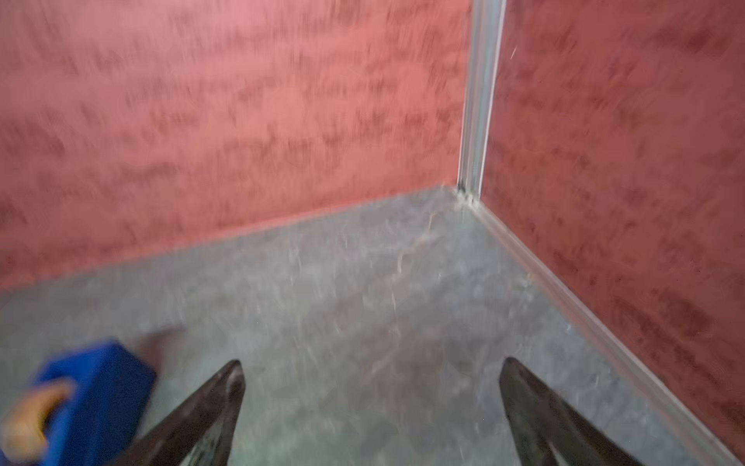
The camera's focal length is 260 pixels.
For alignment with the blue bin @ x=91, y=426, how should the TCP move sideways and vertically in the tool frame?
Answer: 21.7 cm left and 13.1 cm down.
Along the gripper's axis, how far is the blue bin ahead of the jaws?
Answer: Roughly 5.4 cm.
